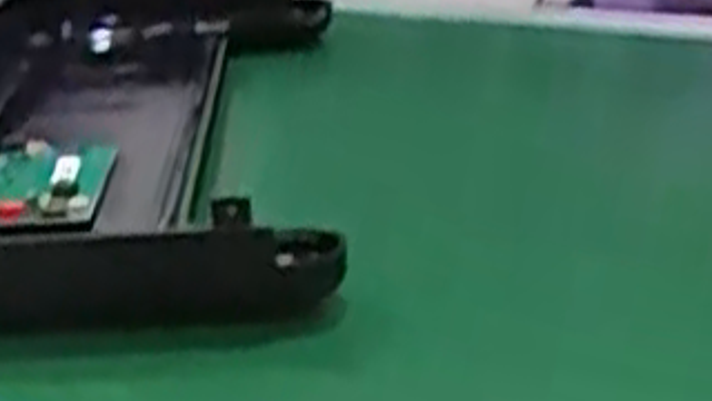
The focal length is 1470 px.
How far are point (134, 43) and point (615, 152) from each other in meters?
0.372

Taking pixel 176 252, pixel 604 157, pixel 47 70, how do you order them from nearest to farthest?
1. pixel 176 252
2. pixel 604 157
3. pixel 47 70

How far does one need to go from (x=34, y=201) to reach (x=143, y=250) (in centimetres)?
16.7

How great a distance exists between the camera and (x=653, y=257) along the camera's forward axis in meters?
0.985

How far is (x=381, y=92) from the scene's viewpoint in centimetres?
95.6

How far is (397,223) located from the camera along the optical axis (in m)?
1.051

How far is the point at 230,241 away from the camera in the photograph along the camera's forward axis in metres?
0.534

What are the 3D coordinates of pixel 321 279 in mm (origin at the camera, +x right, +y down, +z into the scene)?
(-13, 29, 546)

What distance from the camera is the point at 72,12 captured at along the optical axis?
40.44 inches

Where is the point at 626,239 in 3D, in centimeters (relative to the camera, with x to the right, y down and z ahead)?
(17.9, 2.6, 96.5)

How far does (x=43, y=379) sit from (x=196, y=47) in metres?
0.468

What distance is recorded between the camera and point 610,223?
2.990 feet

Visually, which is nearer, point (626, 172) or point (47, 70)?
point (626, 172)

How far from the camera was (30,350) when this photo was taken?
567mm

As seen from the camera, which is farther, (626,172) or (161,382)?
(626,172)

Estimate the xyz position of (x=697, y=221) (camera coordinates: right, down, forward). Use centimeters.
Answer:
(22.2, 1.4, 94.9)

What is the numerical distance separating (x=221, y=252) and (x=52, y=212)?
6.47 inches

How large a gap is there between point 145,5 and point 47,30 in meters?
0.087

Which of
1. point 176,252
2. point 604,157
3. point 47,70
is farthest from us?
point 47,70

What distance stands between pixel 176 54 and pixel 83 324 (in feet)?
1.558

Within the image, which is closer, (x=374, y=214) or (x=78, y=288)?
(x=78, y=288)

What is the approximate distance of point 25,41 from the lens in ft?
3.221

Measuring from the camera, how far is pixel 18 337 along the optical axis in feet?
1.863
